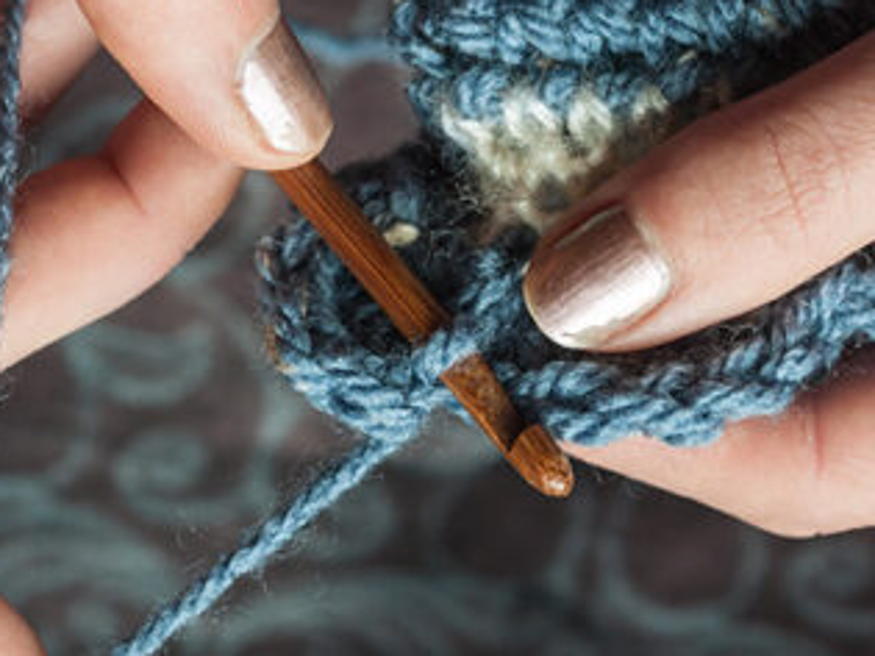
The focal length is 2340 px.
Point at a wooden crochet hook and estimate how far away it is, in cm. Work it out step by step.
Pixel: (426, 323)
Endpoints: (293, 168), (565, 493)
Span in the image = √((565 − 293)² + (493 − 168)²) = 424 px
Real span ≈ 4.0 cm
Depth = focal length × real span ÷ span in the image = 2340 × 4.0 ÷ 424 = 22.1 cm
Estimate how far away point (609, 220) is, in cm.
20.9
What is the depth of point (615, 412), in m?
0.217
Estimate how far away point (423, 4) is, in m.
0.224
